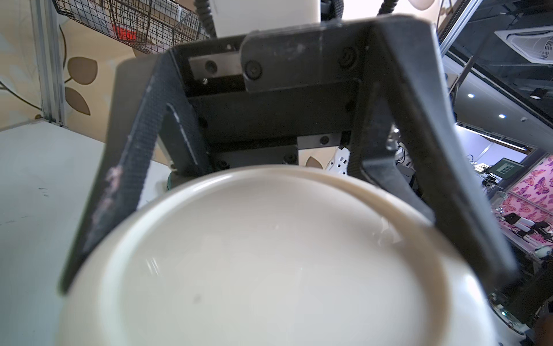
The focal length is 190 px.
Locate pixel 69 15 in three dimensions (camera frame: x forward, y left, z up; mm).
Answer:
(408, 439, 312)

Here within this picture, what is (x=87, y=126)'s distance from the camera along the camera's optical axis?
2.144 feet

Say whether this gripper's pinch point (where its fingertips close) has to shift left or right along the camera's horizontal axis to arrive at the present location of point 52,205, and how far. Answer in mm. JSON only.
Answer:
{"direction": "left", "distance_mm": 463}

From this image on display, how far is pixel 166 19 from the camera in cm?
46.1

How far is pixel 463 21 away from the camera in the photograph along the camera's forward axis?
20.70 inches

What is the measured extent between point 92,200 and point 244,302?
5.5 centimetres

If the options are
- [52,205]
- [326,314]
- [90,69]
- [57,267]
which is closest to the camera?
[326,314]

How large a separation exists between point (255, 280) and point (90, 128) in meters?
0.886

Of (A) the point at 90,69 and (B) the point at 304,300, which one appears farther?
(A) the point at 90,69

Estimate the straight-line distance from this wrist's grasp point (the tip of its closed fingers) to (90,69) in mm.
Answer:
820

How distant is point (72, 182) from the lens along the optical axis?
0.457 m

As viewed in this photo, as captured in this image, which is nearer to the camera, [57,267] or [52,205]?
[57,267]

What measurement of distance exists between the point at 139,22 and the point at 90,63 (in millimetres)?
282

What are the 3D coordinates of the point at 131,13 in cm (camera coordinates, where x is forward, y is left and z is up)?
(42.7, 32.1, 33.0)

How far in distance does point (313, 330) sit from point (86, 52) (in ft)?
2.789

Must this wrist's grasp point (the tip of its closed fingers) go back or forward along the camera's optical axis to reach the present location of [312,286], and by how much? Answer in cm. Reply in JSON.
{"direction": "back", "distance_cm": 4.2}

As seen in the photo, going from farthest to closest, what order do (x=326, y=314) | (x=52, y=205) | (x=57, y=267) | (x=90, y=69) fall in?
1. (x=90, y=69)
2. (x=52, y=205)
3. (x=57, y=267)
4. (x=326, y=314)

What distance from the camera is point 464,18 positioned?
52.3cm

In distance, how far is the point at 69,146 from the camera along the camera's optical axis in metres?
0.540

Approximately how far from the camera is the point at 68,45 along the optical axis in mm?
555

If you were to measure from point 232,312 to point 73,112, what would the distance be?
2.979ft

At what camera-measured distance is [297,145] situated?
12.1cm

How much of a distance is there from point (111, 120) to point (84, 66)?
782 millimetres

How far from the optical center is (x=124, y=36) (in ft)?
1.452

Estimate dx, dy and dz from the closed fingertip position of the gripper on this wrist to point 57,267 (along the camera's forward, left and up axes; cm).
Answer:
(22.9, 37.0, -9.9)

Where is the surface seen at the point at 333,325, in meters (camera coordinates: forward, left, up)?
(0.046, -0.014, -0.034)
